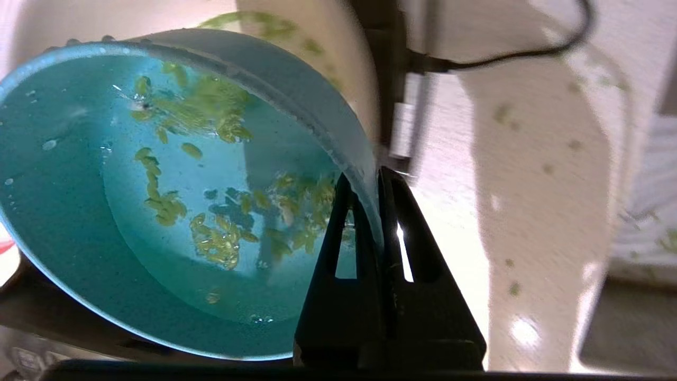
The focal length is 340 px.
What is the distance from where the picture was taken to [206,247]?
173mm

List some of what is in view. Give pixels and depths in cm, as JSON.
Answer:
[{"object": "bowl", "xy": [69, 223], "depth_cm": 14.3}]

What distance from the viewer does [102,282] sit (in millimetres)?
150

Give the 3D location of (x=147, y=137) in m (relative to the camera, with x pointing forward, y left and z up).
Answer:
(0.149, 0.085, 0.024)

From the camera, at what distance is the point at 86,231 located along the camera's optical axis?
5.91 inches

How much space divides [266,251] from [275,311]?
3.1 cm

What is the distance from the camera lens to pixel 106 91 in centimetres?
12.4

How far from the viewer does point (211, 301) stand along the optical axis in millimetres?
173

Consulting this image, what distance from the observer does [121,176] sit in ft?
0.51

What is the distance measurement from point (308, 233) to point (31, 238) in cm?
10.9

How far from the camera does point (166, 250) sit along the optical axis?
6.76 inches

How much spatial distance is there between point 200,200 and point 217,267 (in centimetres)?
3.7

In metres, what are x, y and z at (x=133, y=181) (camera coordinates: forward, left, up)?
(0.157, 0.096, 0.005)

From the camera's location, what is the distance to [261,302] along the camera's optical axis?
0.17 metres

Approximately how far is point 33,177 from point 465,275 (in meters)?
0.37
